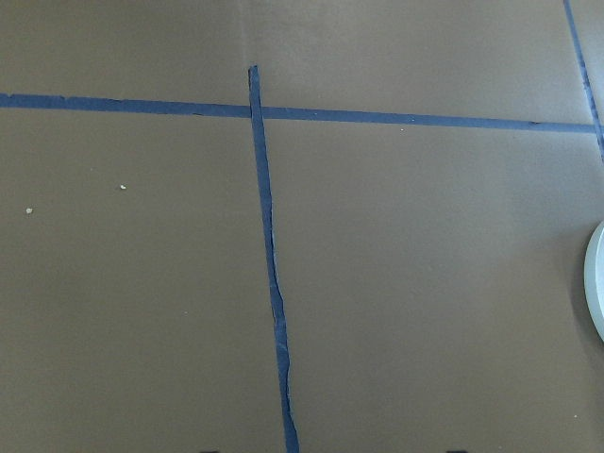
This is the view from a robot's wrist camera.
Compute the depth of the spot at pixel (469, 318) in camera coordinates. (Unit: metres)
0.382

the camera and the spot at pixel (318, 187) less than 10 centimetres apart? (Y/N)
N.

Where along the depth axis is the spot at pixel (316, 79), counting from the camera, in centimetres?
37.2

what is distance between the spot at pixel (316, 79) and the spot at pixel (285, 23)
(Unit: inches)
2.2

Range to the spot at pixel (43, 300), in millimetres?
270

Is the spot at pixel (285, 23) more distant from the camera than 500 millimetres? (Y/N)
N.

